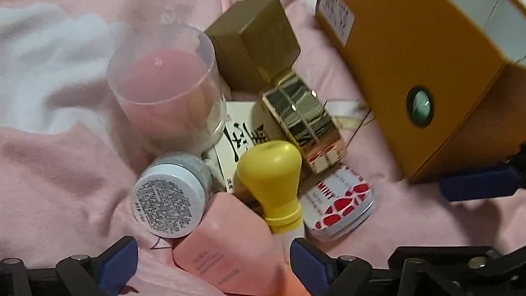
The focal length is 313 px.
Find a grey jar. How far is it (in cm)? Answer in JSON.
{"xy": [170, 200], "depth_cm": 15.8}
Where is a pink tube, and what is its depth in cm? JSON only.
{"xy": [236, 255], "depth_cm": 15.8}
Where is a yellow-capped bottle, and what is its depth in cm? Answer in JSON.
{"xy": [270, 179], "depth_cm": 17.6}
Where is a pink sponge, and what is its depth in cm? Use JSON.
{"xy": [166, 87], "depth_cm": 15.4}
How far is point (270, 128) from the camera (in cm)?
19.2
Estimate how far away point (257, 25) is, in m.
0.205
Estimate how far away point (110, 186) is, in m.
0.150
